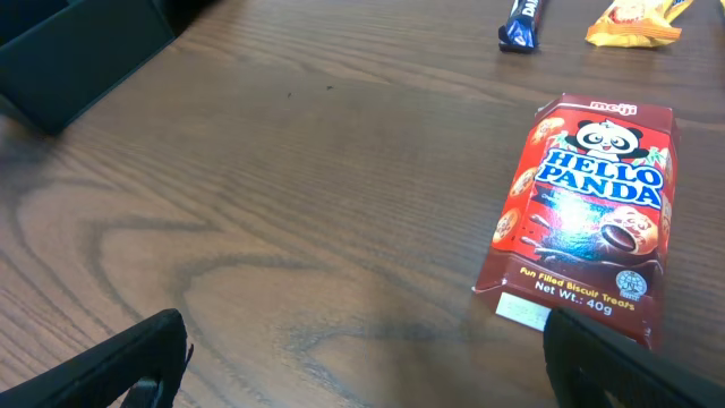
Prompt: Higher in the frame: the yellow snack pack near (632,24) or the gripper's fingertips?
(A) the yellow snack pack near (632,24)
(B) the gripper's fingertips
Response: (A) the yellow snack pack near (632,24)

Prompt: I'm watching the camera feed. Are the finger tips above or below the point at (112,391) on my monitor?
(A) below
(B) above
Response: (B) above

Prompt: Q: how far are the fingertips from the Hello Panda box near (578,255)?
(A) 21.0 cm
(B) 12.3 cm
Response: (B) 12.3 cm

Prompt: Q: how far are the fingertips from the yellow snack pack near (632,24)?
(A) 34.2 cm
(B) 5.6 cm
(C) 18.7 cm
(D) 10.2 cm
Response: (A) 34.2 cm

